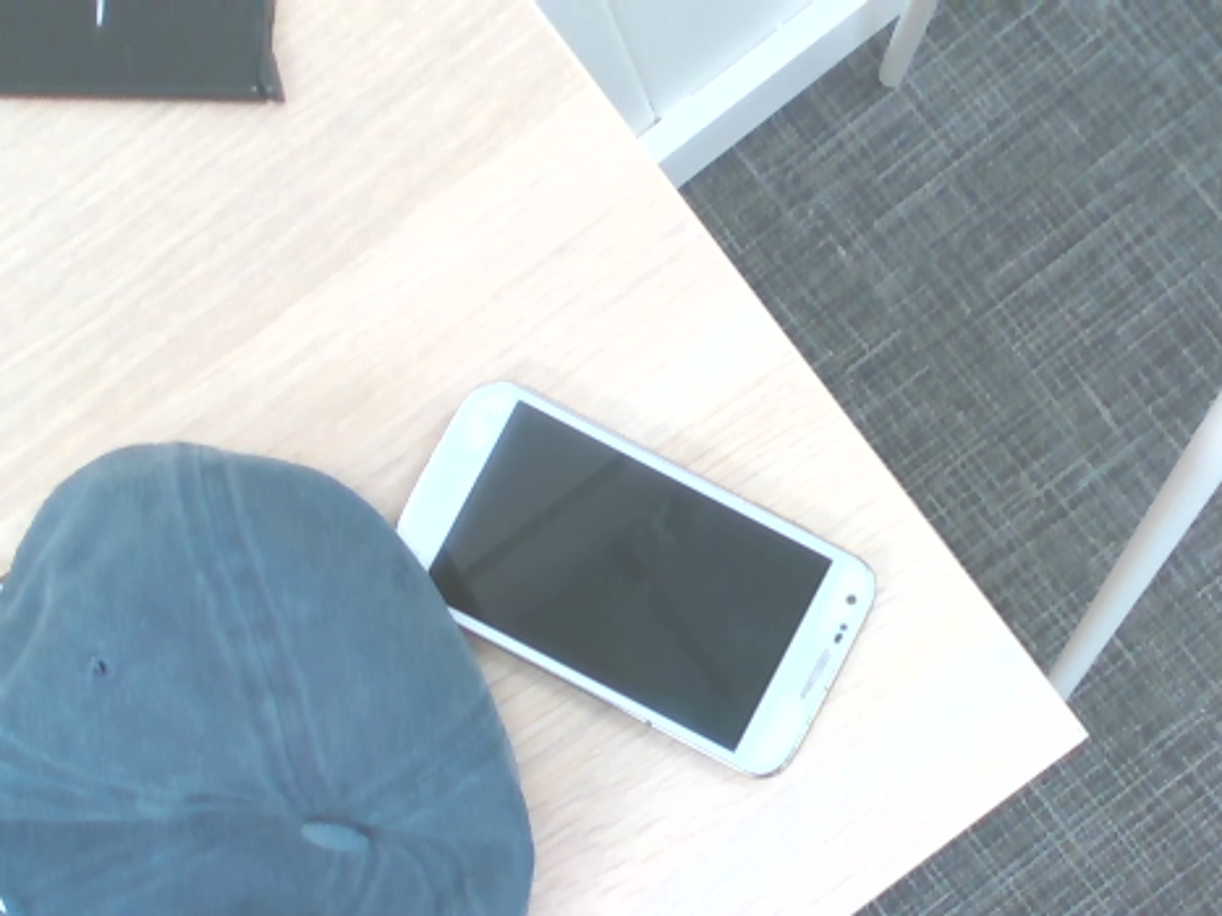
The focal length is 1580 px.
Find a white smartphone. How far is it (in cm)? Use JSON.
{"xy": [642, 577], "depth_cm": 43.6}
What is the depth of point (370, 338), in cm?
44.9
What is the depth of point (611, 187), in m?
0.45
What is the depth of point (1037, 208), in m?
1.28
